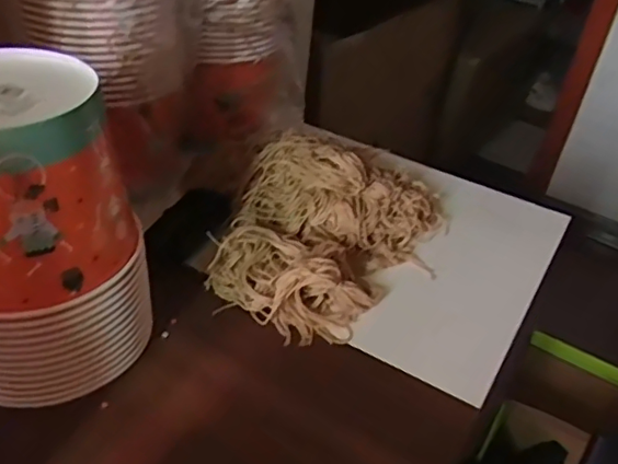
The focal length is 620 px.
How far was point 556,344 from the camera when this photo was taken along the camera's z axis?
92.3 cm

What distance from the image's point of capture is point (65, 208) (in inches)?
16.14

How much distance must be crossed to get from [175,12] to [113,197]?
229 millimetres

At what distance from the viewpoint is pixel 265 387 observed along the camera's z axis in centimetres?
50.5

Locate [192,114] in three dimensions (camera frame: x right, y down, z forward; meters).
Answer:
(-0.148, -0.149, 0.787)

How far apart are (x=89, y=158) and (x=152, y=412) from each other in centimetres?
20.1

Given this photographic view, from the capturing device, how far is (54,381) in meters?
0.48

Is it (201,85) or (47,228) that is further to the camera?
(201,85)

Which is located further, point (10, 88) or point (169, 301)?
point (169, 301)

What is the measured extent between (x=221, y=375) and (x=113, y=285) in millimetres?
121

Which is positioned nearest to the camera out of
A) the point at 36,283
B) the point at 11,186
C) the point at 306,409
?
the point at 11,186

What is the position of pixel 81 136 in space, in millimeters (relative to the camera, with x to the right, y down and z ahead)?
(-151, -64, 413)

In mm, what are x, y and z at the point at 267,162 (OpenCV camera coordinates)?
(-44, -74, 664)

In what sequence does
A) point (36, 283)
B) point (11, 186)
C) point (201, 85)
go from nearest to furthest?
point (11, 186)
point (36, 283)
point (201, 85)

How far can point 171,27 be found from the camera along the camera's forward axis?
0.59m

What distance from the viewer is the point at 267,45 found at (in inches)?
28.86

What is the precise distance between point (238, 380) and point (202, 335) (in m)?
0.07

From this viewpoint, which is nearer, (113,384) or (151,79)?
(113,384)

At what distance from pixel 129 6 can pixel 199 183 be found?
22.9cm

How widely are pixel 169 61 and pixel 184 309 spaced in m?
0.24

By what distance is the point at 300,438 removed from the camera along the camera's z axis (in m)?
0.48

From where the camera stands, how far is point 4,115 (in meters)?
0.40

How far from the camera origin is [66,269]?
429mm
